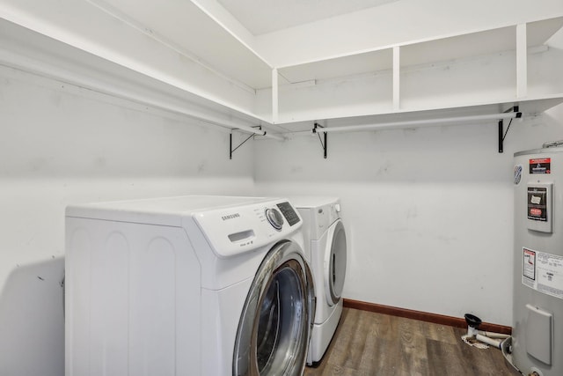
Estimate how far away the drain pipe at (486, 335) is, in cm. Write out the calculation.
Opposite edges: (464, 314), (508, 340)
True size ≈ 34.9 cm
Apparent size = √((508 - 464)² + (340 - 314)²) = 51 px
Focal length ≈ 270 px
Depth = focal length · true size / apparent size = 270 · 34.9 / 51 = 184.8 cm
